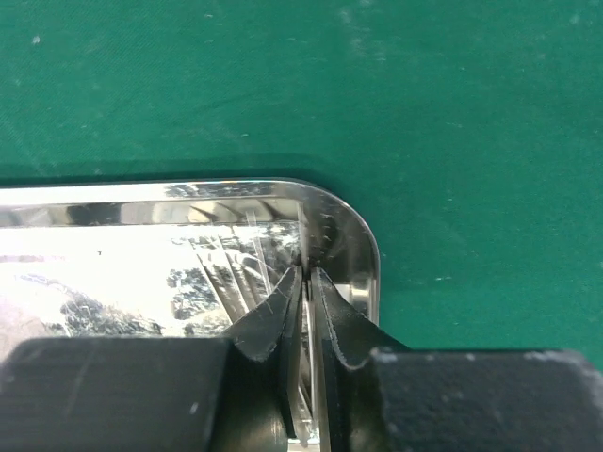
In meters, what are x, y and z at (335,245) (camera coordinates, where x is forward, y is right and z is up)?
(0.142, 0.010, -0.005)

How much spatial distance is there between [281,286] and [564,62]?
0.356 ft

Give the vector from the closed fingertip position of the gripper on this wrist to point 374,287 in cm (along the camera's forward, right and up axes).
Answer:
(0.0, 2.8, -0.5)

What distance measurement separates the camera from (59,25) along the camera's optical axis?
119 mm

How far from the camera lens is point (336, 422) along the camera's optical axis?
2.68 inches

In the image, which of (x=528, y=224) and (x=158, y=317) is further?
(x=158, y=317)

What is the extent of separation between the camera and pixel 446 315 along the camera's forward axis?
0.156 m

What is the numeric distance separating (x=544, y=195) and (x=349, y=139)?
0.230 ft

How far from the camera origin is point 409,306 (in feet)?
0.511

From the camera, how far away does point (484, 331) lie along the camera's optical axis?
158 mm

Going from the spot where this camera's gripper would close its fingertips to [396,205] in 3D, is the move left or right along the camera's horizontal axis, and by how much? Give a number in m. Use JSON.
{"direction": "right", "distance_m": 0.033}

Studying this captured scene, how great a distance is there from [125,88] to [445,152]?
4.35 inches

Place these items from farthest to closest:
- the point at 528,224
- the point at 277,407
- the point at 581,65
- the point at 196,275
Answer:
the point at 196,275
the point at 528,224
the point at 581,65
the point at 277,407

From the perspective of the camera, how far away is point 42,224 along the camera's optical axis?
5.98 inches

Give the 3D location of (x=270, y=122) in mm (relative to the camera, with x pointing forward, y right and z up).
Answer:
(126, -13, 37)

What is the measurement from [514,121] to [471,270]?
5.7cm

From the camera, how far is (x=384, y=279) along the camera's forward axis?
0.494 ft

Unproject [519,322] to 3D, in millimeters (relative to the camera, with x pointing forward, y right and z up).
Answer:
(153, 88, -38)

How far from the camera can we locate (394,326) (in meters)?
0.162

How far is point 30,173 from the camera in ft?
0.480

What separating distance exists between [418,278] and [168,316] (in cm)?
11.4

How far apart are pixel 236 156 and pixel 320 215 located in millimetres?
37

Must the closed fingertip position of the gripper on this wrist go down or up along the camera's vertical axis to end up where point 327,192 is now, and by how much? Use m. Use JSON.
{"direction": "up", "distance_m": 0.032}

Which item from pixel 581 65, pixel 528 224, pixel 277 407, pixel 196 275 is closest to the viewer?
pixel 277 407

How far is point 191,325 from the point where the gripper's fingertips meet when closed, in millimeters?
64
